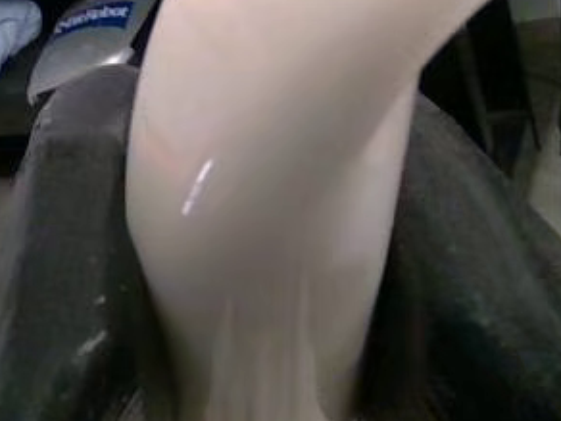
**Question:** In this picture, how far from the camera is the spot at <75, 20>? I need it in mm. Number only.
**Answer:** 1062

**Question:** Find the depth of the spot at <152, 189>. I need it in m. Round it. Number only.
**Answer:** 0.06

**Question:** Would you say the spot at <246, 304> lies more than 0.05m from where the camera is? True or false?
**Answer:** true

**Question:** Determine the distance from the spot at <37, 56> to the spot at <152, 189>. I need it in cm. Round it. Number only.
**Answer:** 115

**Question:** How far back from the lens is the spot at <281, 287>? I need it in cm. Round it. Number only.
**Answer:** 6

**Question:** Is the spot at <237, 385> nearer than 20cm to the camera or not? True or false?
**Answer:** true

